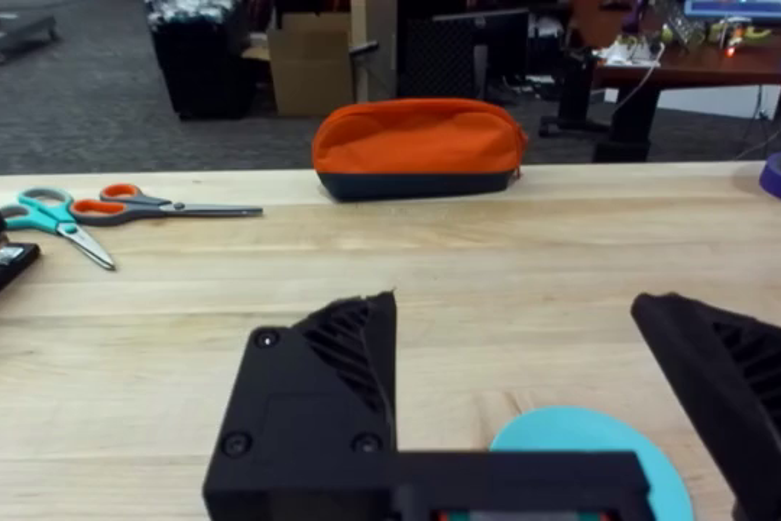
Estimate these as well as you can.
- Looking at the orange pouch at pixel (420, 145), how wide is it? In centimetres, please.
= 10.7
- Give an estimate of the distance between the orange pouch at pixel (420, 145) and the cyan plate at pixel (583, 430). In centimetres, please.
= 35.2
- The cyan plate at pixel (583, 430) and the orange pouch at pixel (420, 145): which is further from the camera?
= orange pouch
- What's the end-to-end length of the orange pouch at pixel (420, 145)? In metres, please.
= 0.244
